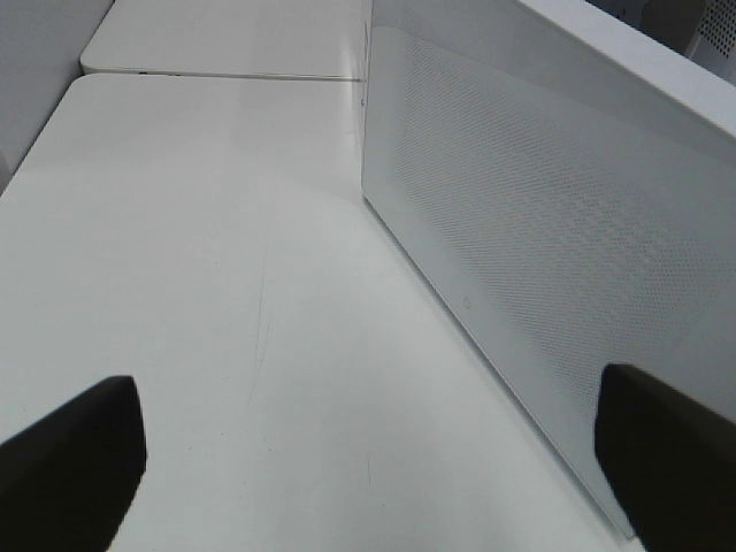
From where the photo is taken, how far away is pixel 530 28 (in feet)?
0.90

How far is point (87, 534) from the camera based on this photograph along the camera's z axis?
0.10 metres

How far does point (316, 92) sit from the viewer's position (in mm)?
673

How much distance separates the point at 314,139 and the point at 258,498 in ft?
1.23

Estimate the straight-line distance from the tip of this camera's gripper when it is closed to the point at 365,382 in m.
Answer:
0.30

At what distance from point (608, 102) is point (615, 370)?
0.17 meters

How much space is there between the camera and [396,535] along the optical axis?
35.0cm

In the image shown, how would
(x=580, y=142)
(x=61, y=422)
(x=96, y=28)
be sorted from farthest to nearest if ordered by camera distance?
(x=96, y=28) > (x=580, y=142) > (x=61, y=422)

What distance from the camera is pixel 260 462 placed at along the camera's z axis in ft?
1.23

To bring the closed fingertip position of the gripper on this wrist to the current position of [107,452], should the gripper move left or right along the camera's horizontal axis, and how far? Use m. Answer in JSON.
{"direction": "left", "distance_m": 0.047}

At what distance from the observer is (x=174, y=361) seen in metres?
0.42

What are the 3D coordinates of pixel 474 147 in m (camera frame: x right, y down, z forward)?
(0.067, -0.064, 0.352)

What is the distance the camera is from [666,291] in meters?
0.26

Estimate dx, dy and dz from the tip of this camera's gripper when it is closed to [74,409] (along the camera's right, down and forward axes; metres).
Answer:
(-0.051, -0.004, -0.021)

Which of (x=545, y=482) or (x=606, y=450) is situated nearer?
(x=606, y=450)

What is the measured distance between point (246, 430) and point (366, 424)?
0.270 ft

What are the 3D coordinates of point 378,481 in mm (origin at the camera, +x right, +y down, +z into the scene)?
(9, 150, 371)

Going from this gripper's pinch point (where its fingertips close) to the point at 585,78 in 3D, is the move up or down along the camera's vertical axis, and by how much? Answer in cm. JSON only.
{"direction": "up", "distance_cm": 10.9}

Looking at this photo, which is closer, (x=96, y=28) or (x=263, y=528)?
(x=263, y=528)

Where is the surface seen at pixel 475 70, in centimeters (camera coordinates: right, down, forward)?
(6.3, -10.3, 32.6)

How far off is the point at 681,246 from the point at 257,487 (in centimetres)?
28.3

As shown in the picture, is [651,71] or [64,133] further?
[64,133]

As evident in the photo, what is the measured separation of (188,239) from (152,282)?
53mm

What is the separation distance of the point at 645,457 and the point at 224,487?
318mm

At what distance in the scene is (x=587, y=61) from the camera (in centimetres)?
25.2

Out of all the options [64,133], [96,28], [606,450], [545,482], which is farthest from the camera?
[96,28]

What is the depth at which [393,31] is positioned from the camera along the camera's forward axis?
1.300 ft
